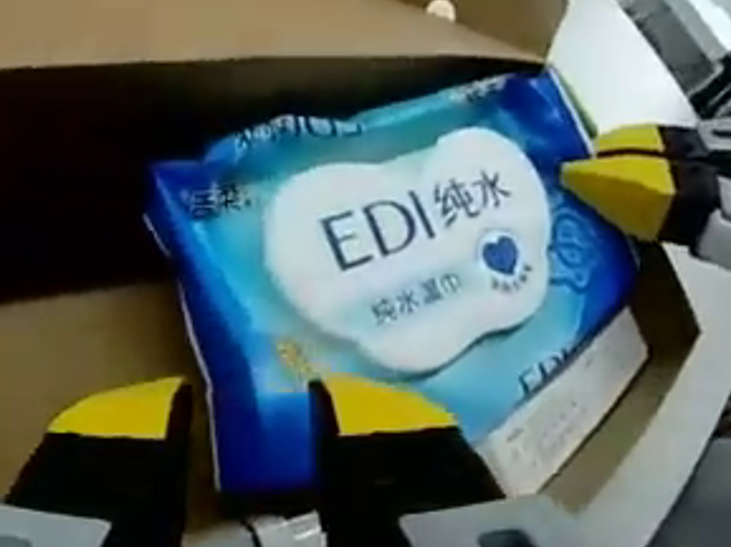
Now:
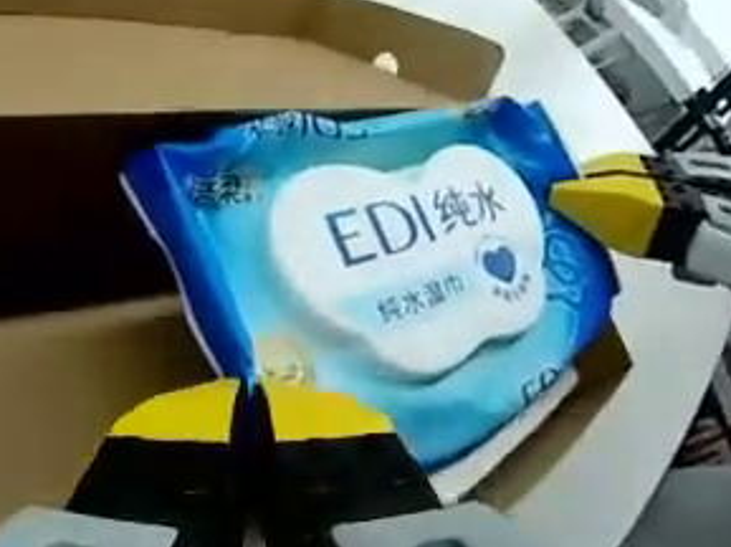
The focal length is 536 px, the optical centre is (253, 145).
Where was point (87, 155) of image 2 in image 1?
[129, 110]
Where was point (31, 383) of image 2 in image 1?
[69, 366]
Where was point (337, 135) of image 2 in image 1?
moved
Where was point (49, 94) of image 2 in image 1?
[83, 42]
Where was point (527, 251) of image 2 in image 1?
moved
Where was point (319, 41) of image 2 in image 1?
out of view
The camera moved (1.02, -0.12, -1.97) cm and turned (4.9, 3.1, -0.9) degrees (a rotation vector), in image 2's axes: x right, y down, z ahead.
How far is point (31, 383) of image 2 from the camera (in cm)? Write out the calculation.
Match in image 1: (69, 366)
Lens distortion: too large to triangulate
Depth by eye ≈ 16.9 cm
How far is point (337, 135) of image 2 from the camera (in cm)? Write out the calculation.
Match in image 1: it moved, so can't triangulate
Depth by eye ≈ 16.9 cm
